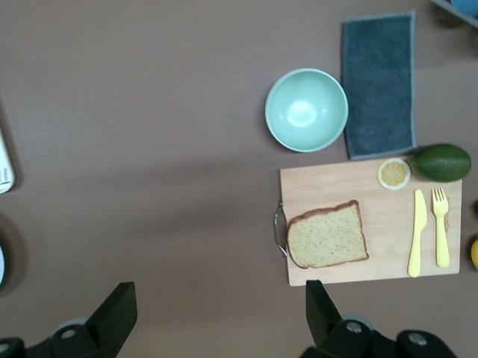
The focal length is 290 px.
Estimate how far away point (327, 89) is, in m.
0.482
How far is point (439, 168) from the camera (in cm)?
46.9
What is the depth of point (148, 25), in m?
0.504
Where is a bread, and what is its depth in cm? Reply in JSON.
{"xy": [324, 236], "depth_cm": 55.0}
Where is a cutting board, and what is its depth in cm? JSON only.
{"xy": [309, 188], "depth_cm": 53.7}
